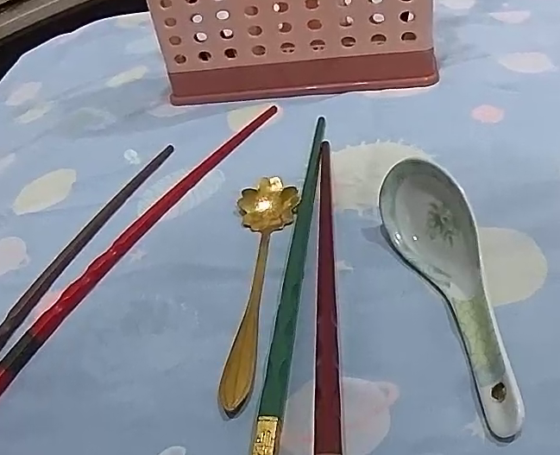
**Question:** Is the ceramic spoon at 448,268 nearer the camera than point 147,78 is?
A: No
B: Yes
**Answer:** B: Yes

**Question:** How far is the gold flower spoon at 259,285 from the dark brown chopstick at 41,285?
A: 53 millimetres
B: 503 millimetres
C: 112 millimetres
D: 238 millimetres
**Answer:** C: 112 millimetres

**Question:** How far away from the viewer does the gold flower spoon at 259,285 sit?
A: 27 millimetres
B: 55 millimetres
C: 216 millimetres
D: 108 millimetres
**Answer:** C: 216 millimetres

